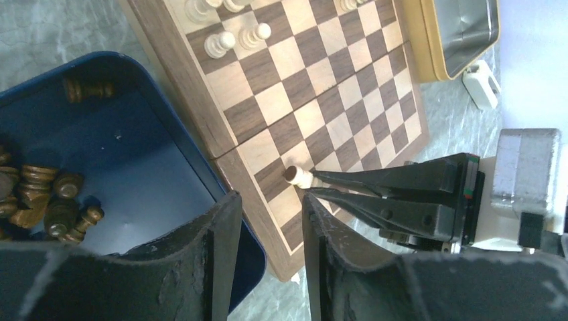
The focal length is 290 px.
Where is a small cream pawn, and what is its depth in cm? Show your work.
Position in the image: (220, 43)
Opposite edges: (215, 34), (224, 53)
Span in pixels = sqrt((224 - 215)**2 + (53 - 34)**2) = 21 px
True span ~ 1.4 cm
Distance from the camera = focal length * true span / span in pixels = 290 * 1.4 / 21 = 19.3 cm
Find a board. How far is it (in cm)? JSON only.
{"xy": [314, 93], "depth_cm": 27.5}
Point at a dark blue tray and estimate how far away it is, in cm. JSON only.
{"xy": [117, 140], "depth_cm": 20.3}
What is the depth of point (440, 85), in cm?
45.9
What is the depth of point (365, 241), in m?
0.085
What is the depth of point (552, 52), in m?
0.567
